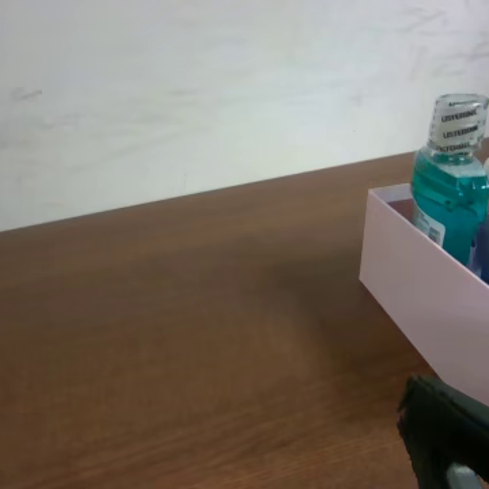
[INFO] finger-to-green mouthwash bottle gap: 269 mm
